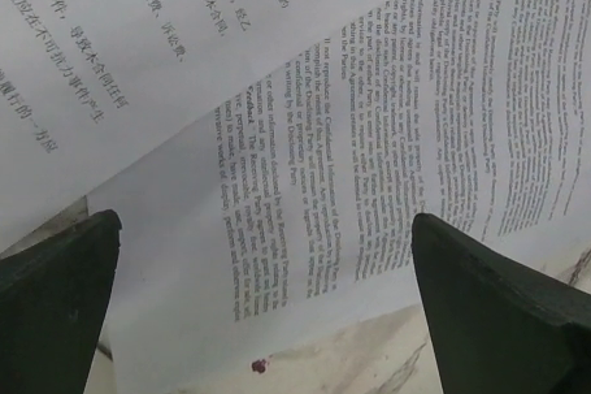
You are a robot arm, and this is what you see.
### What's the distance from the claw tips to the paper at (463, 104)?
About 140 millimetres.

